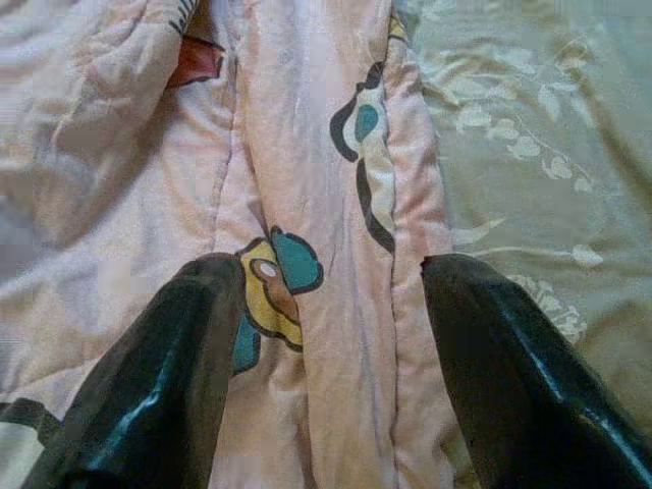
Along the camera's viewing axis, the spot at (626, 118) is 348 mm out.
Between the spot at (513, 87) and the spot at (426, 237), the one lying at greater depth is the spot at (513, 87).
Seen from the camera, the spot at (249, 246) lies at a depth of 264 mm.
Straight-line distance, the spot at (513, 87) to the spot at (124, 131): 316 mm.
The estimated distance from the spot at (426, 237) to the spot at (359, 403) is 121 mm.
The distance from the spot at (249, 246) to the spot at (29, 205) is 131 mm.
